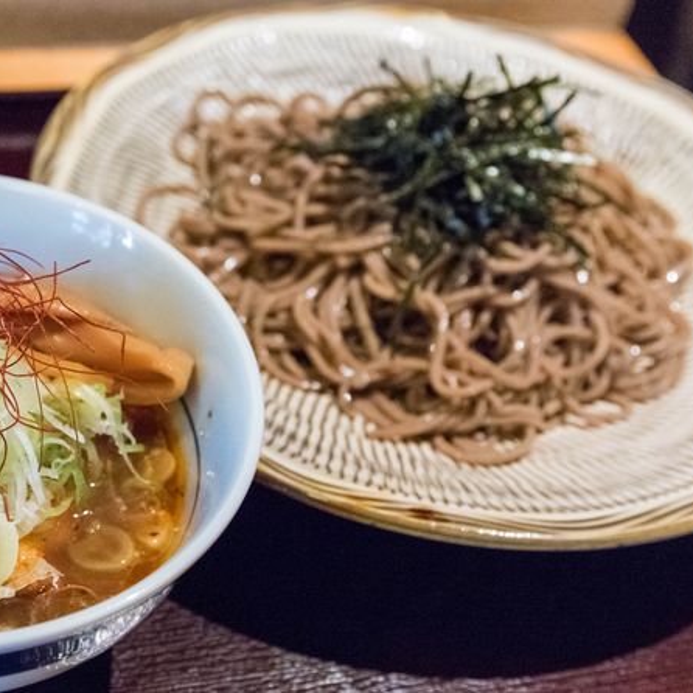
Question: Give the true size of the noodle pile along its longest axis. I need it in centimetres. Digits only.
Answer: 18.5

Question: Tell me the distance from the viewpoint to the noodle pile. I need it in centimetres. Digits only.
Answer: 46.6

